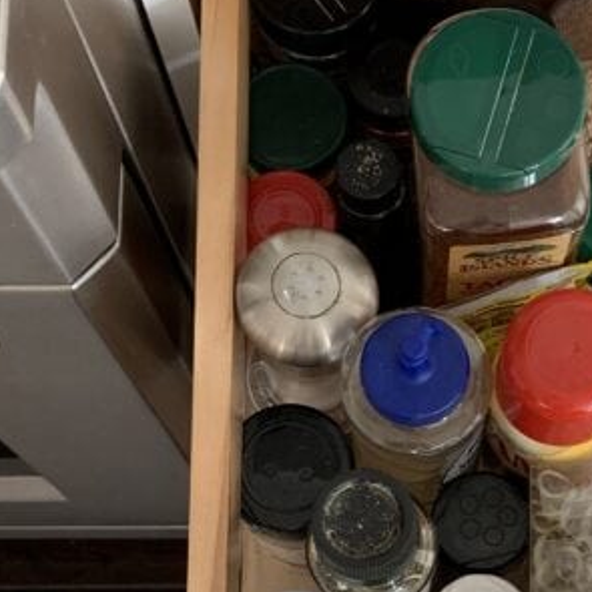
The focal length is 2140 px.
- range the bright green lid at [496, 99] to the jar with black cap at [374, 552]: 18.5 centimeters
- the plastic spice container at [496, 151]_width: 6.7 centimeters
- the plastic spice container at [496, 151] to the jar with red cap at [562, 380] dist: 9.5 centimeters
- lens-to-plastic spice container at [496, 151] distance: 83.4 centimeters
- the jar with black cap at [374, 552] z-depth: 81.2 centimeters
